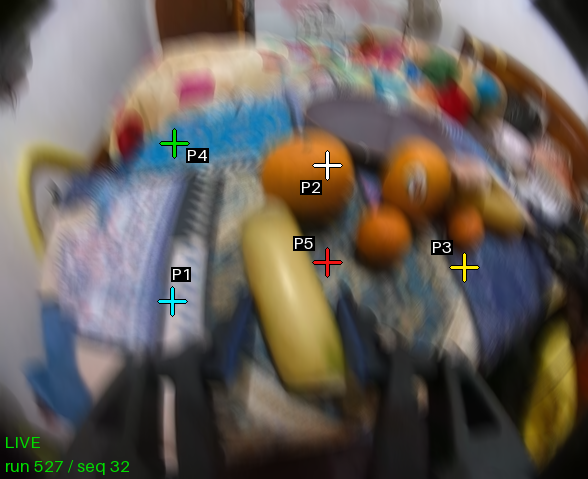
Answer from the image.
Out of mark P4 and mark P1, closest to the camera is mark P1.
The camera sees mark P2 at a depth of 13.6 centimetres.
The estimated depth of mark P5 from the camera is 15.0 centimetres.
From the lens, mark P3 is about 14.4 centimetres away.
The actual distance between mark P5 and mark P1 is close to 10.8 centimetres.
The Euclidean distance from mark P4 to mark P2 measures 20.8 centimetres.
